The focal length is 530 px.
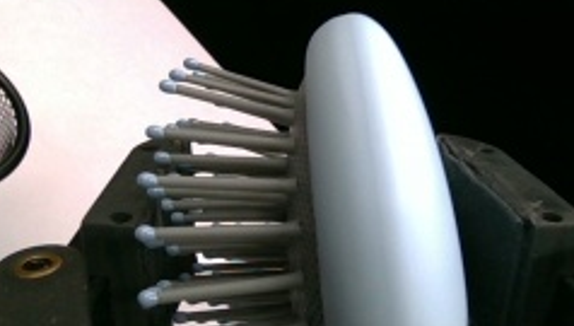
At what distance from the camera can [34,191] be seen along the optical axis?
1.067 feet

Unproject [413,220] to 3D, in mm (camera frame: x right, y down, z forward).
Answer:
(17, 8, 70)

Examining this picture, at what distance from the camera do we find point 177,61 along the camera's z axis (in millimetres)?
519

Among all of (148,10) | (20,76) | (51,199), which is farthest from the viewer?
(148,10)

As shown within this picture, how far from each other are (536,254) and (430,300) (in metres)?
0.02

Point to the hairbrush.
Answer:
(384, 225)

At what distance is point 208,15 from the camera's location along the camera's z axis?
1241mm

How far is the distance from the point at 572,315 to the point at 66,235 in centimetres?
30.3

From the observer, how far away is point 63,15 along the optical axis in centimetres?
44.9

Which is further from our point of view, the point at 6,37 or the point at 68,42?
the point at 68,42

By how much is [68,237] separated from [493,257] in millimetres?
290

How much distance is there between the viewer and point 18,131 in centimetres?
22.5

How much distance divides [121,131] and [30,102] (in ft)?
0.23

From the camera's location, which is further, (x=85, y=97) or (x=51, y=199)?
(x=85, y=97)

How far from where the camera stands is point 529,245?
0.08 metres

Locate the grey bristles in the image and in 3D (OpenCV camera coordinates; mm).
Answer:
[225,237], at (-10, 12, 83)

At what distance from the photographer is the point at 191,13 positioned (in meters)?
1.26

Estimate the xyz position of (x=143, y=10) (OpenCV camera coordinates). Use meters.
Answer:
(-0.147, -0.155, 0.536)

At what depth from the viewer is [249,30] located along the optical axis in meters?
1.20
